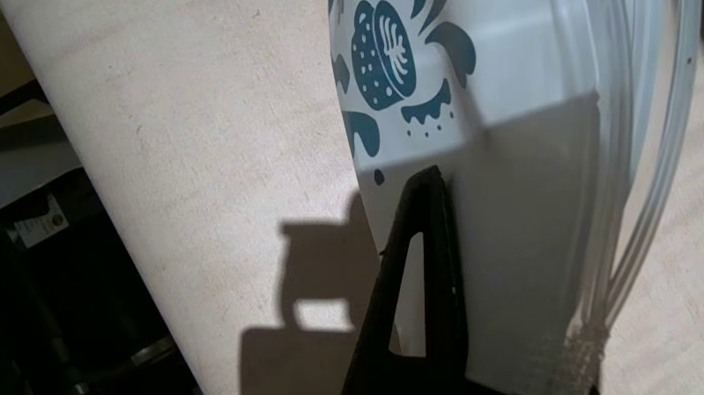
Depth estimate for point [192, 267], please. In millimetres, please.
191
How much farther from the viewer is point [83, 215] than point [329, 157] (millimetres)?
547
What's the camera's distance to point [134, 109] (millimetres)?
195
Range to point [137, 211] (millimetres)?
197
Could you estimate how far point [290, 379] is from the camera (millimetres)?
185
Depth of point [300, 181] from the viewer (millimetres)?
188
